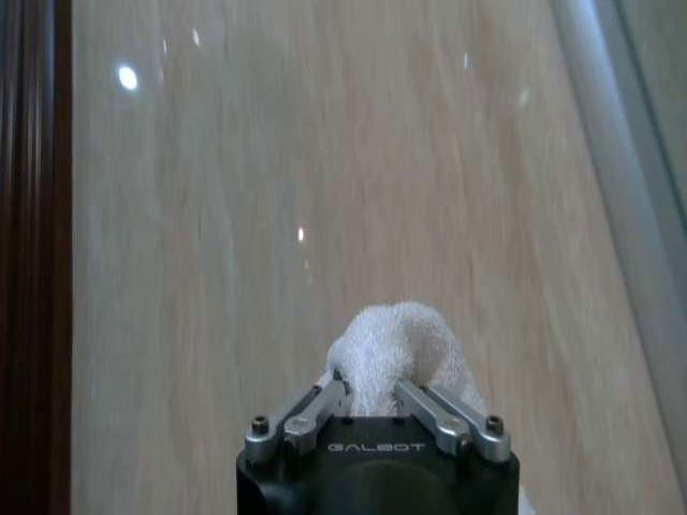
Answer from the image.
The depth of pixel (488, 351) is 12.2 inches.
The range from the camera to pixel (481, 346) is 12.2 inches.
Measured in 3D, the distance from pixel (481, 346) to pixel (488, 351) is 0.3 inches.
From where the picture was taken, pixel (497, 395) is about 11.9 inches away.
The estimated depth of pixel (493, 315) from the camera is 12.4 inches.
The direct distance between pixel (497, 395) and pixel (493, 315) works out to 2.1 inches.
